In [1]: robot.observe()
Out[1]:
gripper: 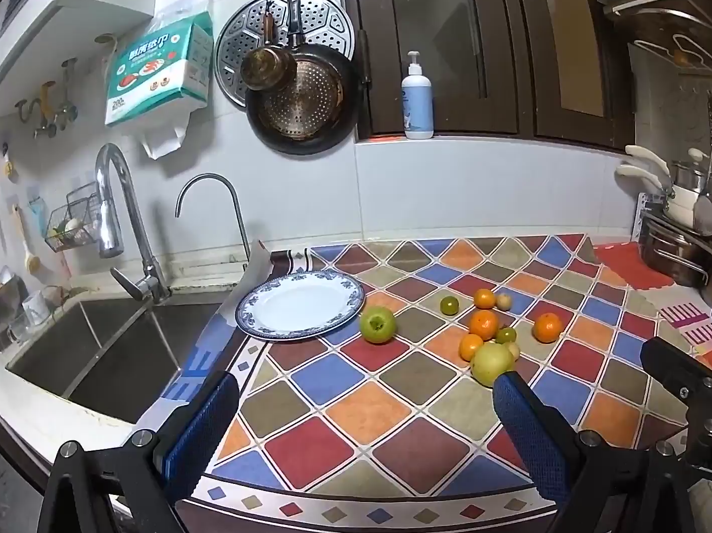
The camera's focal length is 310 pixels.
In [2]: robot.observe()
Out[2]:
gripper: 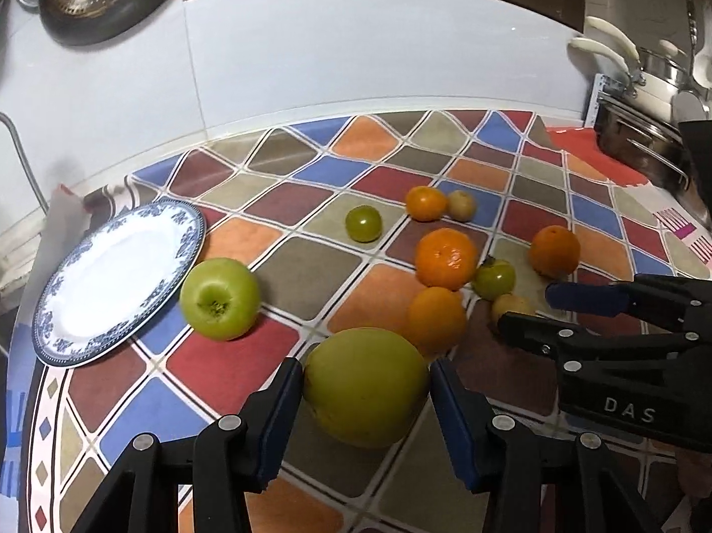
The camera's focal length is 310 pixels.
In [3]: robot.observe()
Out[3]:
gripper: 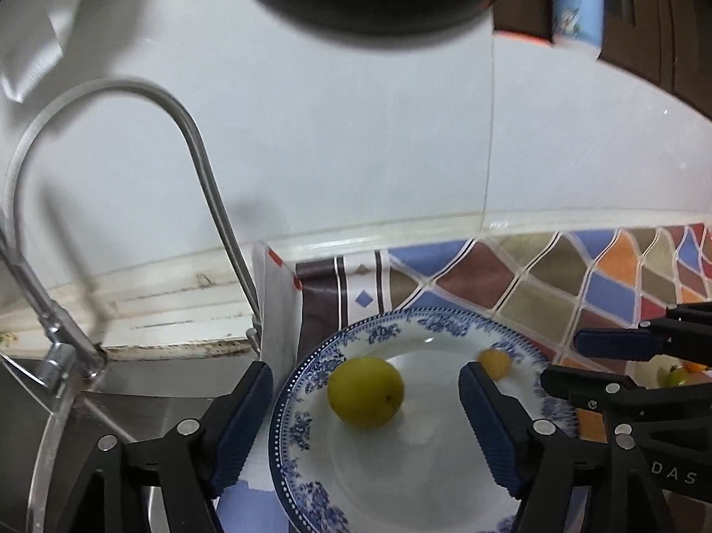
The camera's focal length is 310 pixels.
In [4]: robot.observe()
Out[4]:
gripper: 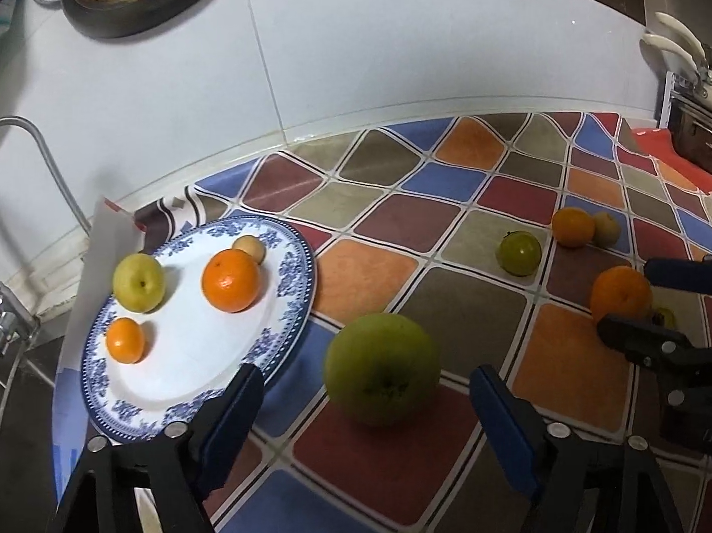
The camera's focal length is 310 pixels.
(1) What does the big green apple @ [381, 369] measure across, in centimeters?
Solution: About 4.6 cm
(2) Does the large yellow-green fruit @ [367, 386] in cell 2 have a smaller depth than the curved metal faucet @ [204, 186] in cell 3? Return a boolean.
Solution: True
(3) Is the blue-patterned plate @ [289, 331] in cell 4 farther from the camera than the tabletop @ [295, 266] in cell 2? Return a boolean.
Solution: False
